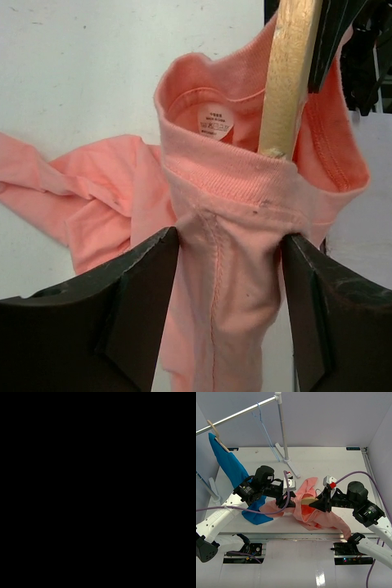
(1) What distance along the pointing axis separates the jaws from the collar seen at (222, 173), in millimeters?
Solution: 6 millimetres.
